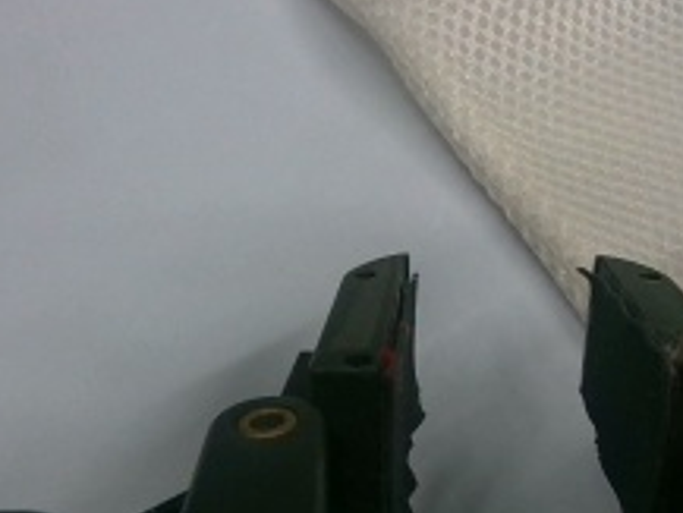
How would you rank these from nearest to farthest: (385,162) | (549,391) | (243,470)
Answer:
(243,470) < (549,391) < (385,162)

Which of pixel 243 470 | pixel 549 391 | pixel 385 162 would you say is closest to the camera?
pixel 243 470

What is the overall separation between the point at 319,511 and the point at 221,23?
15.1cm

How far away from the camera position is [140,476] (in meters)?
0.127

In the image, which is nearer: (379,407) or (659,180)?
(379,407)

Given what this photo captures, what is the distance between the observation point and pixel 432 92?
0.532 feet

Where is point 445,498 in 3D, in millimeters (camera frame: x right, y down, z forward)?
(19, 45, 123)

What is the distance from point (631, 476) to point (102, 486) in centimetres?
9.2

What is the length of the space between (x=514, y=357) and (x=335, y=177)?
0.058 meters

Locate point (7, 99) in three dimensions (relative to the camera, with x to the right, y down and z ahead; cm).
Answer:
(-7.5, -3.6, 17.1)

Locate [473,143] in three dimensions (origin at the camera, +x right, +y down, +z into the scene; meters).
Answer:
(0.031, -0.026, 0.156)

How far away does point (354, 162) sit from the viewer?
0.161 meters

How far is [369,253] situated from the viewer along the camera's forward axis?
0.149 meters

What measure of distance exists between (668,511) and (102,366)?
10.6 centimetres

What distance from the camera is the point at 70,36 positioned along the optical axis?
7.12 inches

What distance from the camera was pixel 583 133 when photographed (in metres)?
0.160

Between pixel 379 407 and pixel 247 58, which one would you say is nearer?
pixel 379 407

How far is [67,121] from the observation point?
0.168 metres

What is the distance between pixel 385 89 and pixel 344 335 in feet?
0.338

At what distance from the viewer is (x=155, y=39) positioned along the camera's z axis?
7.11 inches

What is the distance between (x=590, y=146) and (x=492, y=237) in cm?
3.5

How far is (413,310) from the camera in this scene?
0.105 m

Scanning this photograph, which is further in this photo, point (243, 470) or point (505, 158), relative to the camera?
point (505, 158)
